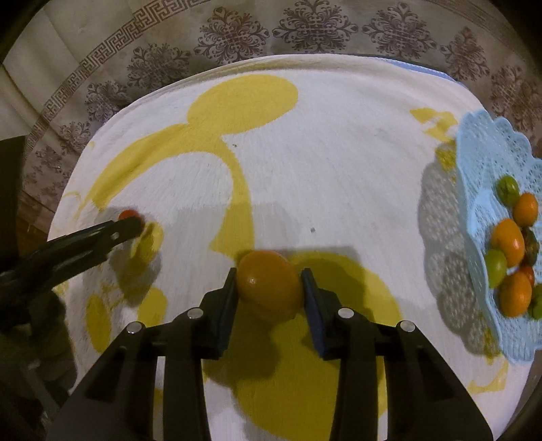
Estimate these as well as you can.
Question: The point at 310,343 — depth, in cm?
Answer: 12.3

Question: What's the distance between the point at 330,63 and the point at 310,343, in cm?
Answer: 31.9

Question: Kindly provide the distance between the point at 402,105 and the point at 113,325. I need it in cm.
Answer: 39.4

